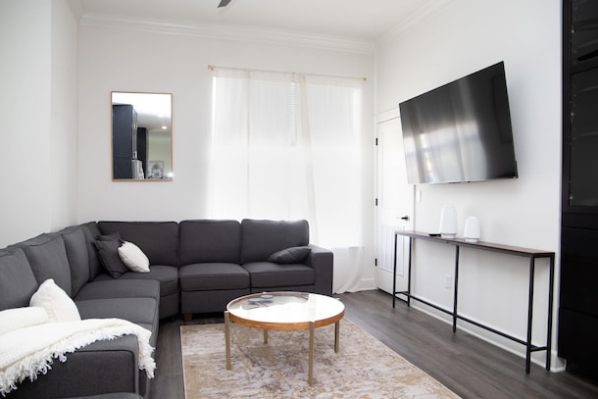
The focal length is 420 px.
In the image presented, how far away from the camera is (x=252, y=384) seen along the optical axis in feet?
8.36

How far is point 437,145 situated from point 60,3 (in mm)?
3549

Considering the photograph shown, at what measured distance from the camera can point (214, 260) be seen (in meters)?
4.36

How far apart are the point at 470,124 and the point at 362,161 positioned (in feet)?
6.16

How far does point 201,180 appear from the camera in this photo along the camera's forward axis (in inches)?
183

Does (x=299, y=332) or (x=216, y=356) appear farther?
(x=299, y=332)

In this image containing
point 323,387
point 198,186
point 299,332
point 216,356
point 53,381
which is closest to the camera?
point 53,381

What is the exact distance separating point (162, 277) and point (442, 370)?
239 cm

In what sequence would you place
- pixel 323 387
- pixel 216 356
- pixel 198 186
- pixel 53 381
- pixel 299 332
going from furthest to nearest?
pixel 198 186 > pixel 299 332 > pixel 216 356 > pixel 323 387 > pixel 53 381

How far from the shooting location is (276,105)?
4.85 metres

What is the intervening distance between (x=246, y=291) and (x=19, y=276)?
2141 mm

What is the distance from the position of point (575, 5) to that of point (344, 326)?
289cm

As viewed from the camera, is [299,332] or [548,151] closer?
[548,151]

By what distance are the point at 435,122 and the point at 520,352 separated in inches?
79.2

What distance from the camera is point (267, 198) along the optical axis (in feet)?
15.8

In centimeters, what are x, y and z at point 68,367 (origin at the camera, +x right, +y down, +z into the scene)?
(-85, 62, 153)

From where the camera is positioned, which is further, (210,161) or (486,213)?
(210,161)

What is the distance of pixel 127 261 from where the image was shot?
12.1 feet

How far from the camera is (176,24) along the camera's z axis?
452 cm

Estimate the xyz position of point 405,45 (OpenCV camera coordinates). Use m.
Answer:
(1.17, -1.69, 4.59)

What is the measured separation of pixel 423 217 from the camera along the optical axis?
14.0 ft

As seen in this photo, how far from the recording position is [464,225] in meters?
3.66

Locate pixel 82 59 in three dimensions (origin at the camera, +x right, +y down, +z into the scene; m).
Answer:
(-2.25, -1.46, 4.35)
